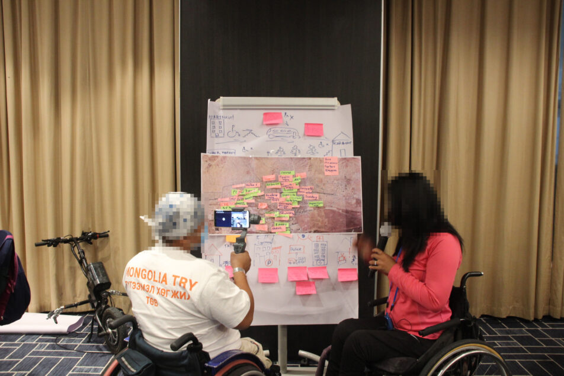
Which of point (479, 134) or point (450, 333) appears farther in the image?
point (479, 134)

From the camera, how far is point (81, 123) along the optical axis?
278cm

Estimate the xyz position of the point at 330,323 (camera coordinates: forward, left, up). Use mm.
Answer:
(1937, -281, -786)

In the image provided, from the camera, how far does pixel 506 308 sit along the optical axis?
2.76 metres

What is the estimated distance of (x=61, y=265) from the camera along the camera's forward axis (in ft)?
9.36

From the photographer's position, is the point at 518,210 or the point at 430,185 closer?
the point at 430,185

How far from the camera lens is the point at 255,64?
1995 mm

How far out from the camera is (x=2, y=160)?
9.14 feet

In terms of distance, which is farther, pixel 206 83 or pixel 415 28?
pixel 415 28

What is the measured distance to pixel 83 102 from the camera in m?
2.78

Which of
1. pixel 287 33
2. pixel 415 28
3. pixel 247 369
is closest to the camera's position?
pixel 247 369

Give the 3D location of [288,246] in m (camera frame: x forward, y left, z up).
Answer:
(1.89, -0.04, -0.33)

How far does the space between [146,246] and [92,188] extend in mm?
669

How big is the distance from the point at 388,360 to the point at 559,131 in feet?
8.45

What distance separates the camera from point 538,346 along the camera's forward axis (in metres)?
2.38

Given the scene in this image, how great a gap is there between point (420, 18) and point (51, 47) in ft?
9.90

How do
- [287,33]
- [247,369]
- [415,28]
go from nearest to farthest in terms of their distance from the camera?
[247,369], [287,33], [415,28]

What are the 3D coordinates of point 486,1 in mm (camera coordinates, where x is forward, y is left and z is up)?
(2639, -1623, 1480)

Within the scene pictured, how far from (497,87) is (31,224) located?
13.1 feet

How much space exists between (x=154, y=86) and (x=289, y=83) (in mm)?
1354

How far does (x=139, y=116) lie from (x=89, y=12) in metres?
0.92

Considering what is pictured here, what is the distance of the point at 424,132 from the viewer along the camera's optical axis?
8.94 feet

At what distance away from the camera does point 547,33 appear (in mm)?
2674
